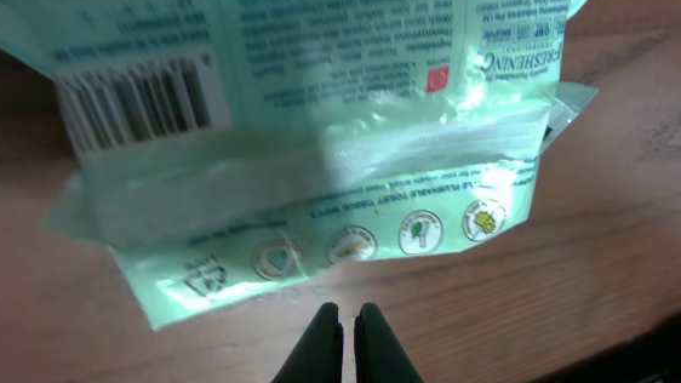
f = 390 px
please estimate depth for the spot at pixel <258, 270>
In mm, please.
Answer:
93
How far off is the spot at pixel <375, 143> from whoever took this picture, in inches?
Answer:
3.3
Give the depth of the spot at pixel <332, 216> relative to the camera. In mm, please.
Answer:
90
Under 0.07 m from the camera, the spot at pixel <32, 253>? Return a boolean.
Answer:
false
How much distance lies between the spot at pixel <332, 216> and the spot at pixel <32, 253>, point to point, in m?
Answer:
0.076
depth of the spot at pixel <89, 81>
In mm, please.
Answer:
64
